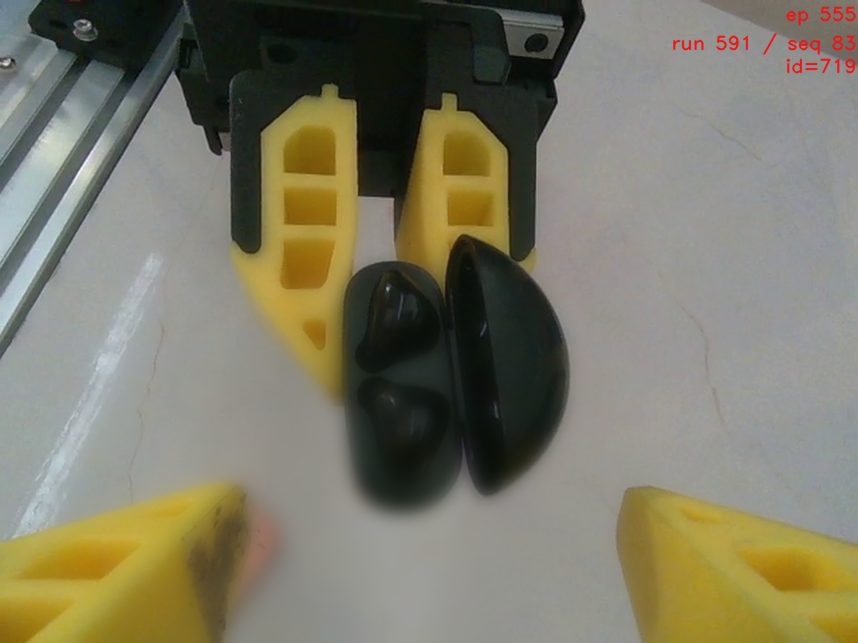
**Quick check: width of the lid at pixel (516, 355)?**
The estimated width of the lid at pixel (516, 355) is 2.0 centimeters.

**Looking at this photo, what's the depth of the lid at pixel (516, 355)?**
The estimated depth of the lid at pixel (516, 355) from the camera is 8.4 centimeters.

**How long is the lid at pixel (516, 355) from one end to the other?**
The estimated length of the lid at pixel (516, 355) is 3.9 centimeters.

